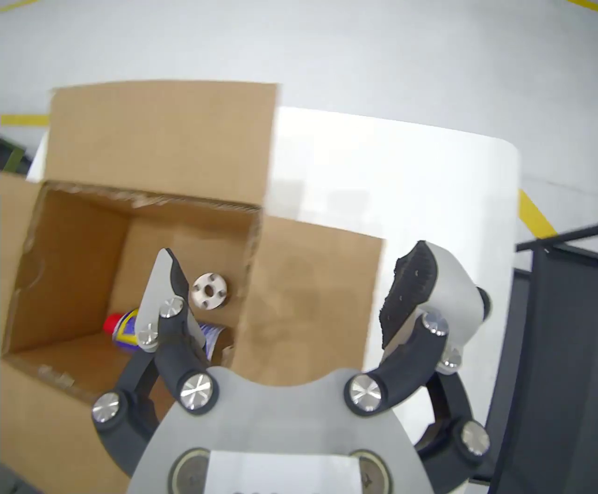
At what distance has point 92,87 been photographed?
24.2 centimetres

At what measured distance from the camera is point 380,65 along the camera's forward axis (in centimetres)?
116.9

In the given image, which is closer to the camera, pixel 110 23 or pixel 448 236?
pixel 448 236

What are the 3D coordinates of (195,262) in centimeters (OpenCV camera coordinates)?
(-16.9, 4.1, 38.5)

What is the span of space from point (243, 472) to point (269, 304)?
16.9 centimetres

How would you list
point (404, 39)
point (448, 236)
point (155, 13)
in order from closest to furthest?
point (448, 236)
point (404, 39)
point (155, 13)

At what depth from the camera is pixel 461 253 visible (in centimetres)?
34.4

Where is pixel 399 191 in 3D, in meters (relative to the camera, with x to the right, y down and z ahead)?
(0.182, -0.080, 0.373)

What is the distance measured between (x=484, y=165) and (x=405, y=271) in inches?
16.43

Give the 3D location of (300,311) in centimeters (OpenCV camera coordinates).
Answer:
(0.7, 6.9, 21.0)

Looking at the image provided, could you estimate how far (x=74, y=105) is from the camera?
0.809 ft

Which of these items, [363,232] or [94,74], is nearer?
[363,232]

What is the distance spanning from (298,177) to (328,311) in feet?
0.86

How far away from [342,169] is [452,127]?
1094mm

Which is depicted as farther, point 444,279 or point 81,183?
point 81,183

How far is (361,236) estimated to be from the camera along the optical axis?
0.21 m

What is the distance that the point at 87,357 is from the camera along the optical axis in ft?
0.97

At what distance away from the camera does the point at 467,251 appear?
1.125ft

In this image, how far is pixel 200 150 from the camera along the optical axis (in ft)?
0.75

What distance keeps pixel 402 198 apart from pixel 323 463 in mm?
389

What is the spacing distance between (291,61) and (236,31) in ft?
1.46

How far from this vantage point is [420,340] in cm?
6.6

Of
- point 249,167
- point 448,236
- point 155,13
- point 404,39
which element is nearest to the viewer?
point 249,167
